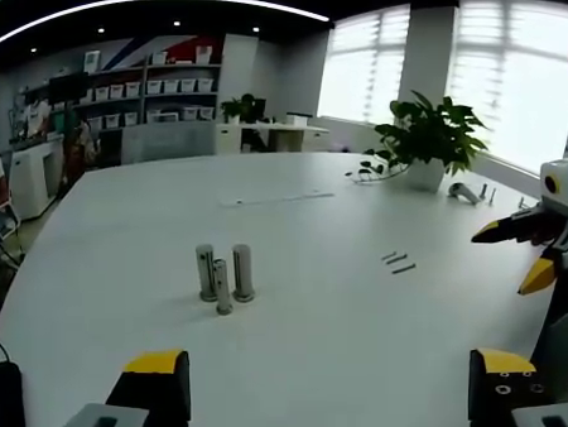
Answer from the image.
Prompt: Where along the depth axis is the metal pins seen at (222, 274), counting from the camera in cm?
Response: 25.7 centimeters

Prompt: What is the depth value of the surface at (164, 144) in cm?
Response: 103.5 centimeters

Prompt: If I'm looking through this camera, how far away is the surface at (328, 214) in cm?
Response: 57.1 centimeters

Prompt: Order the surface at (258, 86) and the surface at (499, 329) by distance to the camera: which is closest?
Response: the surface at (499, 329)

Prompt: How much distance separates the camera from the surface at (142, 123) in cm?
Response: 431.4 centimeters

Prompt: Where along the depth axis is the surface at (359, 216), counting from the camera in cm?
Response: 57.2 centimeters

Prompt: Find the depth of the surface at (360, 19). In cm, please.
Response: 321.3 centimeters

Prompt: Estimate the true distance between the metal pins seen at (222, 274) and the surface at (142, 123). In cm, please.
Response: 516.0 centimeters

